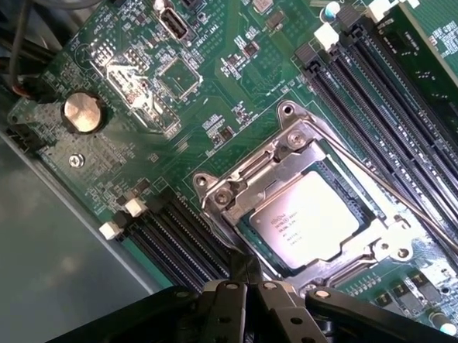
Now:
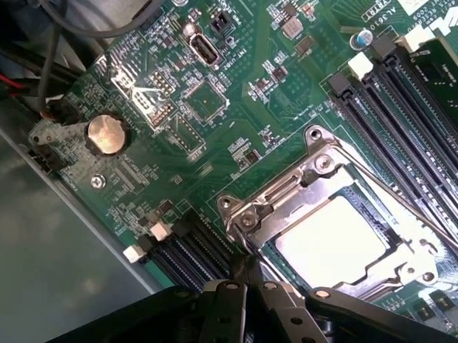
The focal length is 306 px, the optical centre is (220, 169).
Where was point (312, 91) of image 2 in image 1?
[284, 66]
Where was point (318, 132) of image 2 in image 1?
[291, 108]
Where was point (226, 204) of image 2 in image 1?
[202, 182]
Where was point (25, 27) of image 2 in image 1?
[3, 7]
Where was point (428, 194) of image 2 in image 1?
[401, 169]
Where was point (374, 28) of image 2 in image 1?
[344, 1]
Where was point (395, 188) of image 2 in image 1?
[368, 164]
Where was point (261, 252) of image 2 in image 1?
[237, 230]
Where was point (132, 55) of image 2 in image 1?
[107, 33]
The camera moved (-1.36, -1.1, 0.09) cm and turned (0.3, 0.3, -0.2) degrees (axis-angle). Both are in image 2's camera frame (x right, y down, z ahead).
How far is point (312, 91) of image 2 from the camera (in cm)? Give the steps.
Same point in image 1: (284, 66)
Lens distortion: small
Corrected for the turn = (284, 66) rotated by (-0.3, -0.3, 0.2) degrees = (283, 68)
Shift in x = 283 - 312 = -29 px
Pixels from centre = 283 - 220 = 63 px
Depth = (focal length * move right - pixels from centre * move ahead) / shift = (306 * (-1.36) - 63 * 0.09) / (-29) = (-416.16 - 5.67) / (-29) = -421.83 / (-29) = 14.5 cm
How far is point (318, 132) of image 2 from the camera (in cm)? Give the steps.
Same point in image 1: (291, 108)
Lens distortion: small
Corrected for the turn = (291, 108) rotated by (-0.3, -0.3, 0.2) degrees = (289, 110)
Shift in x = 289 - 318 = -29 px
Pixels from centre = 289 - 220 = 69 px
Depth = (focal length * move right - pixels from centre * move ahead) / shift = (306 * (-1.36) - 69 * 0.09) / (-29) = (-416.16 - 6.21) / (-29) = -422.37 / (-29) = 14.6 cm
